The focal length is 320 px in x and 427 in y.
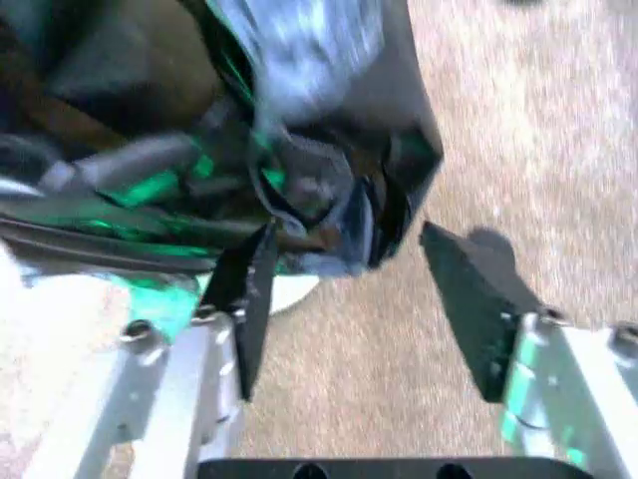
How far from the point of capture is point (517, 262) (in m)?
0.356

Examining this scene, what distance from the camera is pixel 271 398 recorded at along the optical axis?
0.345 m

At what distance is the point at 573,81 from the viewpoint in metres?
0.414

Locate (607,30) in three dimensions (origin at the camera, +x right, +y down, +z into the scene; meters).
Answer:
(0.391, -0.208, 0.430)

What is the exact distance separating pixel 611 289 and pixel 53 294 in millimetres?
665

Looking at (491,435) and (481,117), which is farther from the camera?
(481,117)

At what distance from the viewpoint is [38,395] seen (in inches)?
15.32

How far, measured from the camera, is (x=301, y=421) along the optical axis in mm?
333

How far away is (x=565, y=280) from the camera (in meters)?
0.345

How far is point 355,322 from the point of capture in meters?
0.356

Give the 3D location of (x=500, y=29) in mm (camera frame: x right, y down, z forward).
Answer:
(262, -221, 452)

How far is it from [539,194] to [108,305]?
21.15 inches

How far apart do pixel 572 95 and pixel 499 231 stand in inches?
7.03

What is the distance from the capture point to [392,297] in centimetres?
35.9

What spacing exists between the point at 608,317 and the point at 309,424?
0.318 meters

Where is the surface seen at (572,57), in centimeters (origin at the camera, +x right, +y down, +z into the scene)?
(34.1, -18.0, 42.4)

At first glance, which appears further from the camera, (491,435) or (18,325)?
(18,325)

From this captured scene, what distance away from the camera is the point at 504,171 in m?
0.390

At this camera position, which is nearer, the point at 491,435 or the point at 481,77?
the point at 491,435

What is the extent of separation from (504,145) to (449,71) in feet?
0.352

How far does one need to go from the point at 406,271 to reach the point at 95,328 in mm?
384
